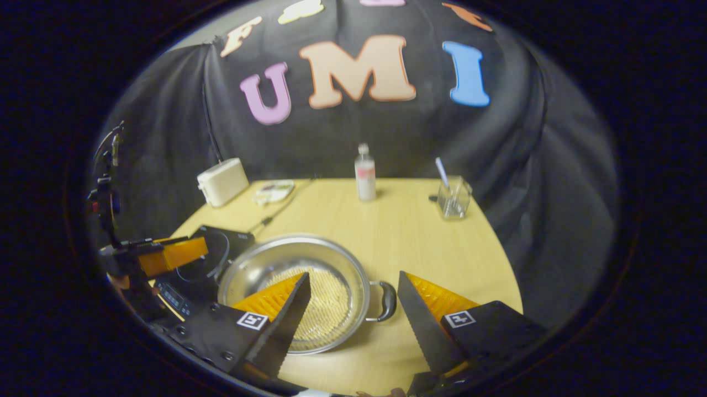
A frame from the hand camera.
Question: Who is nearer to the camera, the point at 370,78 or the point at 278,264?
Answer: The point at 278,264.

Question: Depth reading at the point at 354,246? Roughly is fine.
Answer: 41 centimeters.

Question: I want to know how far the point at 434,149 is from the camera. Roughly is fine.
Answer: 58 centimeters.

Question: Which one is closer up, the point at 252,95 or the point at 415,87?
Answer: The point at 415,87.

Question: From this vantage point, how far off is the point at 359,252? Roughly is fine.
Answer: 39 centimeters.

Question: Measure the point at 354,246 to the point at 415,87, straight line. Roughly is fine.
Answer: 58 centimeters.

